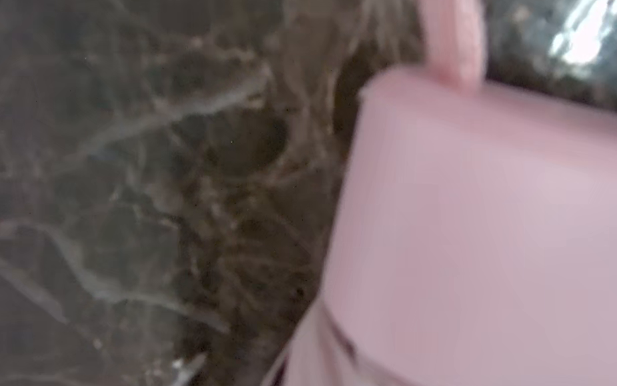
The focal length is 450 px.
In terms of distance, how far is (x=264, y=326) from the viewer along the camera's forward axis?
8.1cm

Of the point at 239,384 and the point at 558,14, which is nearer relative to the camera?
the point at 558,14

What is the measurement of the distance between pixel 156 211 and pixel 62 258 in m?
0.019

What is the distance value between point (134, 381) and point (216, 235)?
3.7 cm

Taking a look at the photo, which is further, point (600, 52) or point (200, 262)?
point (200, 262)

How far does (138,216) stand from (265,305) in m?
0.024

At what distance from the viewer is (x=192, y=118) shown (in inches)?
2.61

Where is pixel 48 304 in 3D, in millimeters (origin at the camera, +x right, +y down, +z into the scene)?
(-44, 18, 84)

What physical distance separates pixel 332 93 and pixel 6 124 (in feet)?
0.152

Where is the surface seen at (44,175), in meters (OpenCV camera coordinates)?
(-0.038, -0.002, 0.073)

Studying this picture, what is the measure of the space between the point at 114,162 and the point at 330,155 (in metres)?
0.032

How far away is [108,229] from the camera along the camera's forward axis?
76 millimetres

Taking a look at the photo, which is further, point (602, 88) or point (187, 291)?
point (187, 291)

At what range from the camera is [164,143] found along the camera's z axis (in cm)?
6.8

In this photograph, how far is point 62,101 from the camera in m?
0.068

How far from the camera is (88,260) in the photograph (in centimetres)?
7.9

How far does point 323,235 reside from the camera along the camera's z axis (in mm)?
72

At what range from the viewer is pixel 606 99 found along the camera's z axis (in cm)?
5.6

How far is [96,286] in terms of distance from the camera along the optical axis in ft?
0.265

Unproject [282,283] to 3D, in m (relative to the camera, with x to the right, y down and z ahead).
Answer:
(-0.004, 0.015, 0.076)

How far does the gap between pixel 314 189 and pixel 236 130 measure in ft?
0.045
